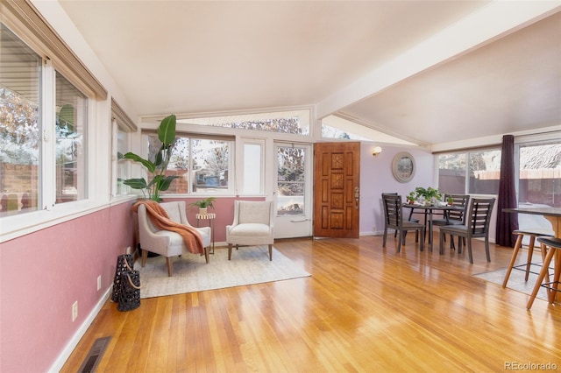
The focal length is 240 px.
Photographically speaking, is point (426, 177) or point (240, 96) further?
point (426, 177)

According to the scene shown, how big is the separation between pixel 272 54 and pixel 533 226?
5586 millimetres

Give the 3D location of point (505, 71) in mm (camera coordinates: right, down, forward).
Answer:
(2734, -1402, 2943)

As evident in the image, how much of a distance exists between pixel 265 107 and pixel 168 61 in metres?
2.33

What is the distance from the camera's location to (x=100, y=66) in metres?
2.19

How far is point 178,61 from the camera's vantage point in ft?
8.07

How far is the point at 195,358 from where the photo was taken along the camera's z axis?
5.06ft

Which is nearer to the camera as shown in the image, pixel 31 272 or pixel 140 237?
pixel 31 272

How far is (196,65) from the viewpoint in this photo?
8.49 ft

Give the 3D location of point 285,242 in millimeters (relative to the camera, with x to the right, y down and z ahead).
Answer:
(93, 1092, 4676)

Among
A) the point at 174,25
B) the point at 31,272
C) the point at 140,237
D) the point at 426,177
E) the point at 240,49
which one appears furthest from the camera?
the point at 426,177

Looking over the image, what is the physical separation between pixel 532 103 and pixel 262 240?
4438 mm

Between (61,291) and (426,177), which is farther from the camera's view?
(426,177)

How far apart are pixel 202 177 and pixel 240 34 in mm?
2711

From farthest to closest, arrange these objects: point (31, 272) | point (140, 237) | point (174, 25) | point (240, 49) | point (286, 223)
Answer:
point (286, 223)
point (140, 237)
point (240, 49)
point (174, 25)
point (31, 272)

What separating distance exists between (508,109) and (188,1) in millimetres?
4710

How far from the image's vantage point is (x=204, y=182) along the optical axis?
4.37 m

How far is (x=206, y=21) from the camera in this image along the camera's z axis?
1.92 meters

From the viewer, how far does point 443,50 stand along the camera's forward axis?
8.21 ft

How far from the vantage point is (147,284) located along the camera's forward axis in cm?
264

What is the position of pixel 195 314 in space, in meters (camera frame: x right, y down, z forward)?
(-0.72, 1.09, 2.06)

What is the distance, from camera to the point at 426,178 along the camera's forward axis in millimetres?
5992

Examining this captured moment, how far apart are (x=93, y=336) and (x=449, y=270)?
3.84 metres
